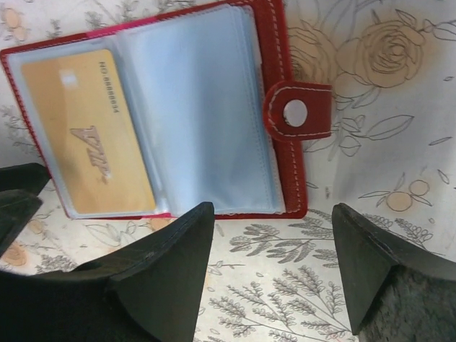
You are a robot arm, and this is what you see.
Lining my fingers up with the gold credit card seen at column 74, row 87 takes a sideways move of 10 cm left.
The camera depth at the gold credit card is 16 cm.
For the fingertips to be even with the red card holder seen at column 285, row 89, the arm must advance 2 cm.
